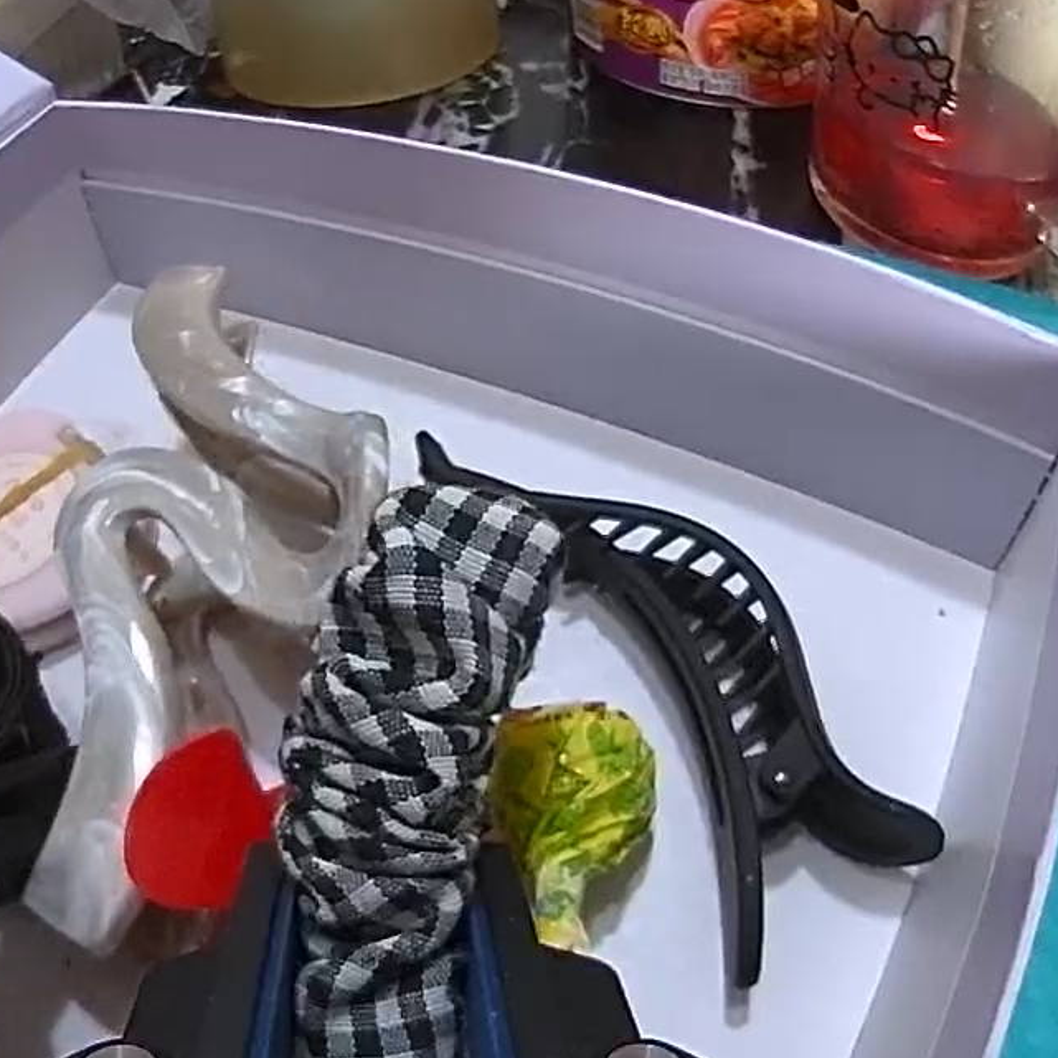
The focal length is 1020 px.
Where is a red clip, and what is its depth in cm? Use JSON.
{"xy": [197, 817], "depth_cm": 12.5}
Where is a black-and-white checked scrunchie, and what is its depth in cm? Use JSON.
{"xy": [420, 735], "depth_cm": 10.4}
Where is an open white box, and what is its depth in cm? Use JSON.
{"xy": [1047, 669], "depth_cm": 11.3}
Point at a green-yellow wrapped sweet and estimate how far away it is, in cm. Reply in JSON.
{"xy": [576, 793], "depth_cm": 13.5}
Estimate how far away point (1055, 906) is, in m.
0.135
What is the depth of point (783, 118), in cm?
27.5
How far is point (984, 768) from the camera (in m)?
0.127
